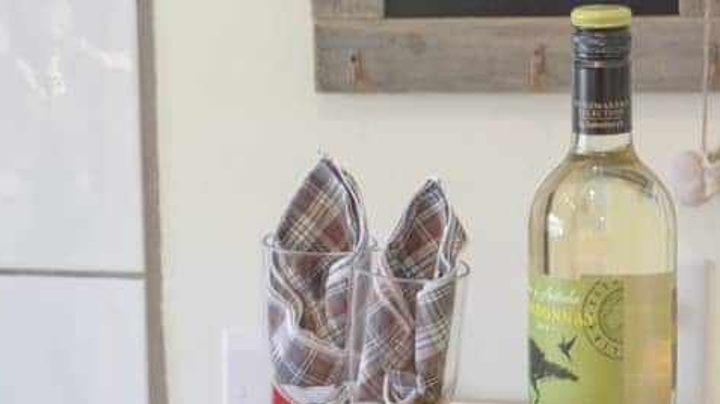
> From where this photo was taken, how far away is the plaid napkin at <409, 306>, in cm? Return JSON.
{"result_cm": 144.4}
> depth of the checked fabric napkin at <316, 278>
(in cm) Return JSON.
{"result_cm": 148.1}
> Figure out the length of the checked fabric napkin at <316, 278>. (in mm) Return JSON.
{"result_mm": 135}
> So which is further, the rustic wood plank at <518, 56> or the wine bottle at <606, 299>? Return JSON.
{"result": "rustic wood plank"}
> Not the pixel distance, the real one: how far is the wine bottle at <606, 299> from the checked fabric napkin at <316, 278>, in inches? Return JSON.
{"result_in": 7.7}
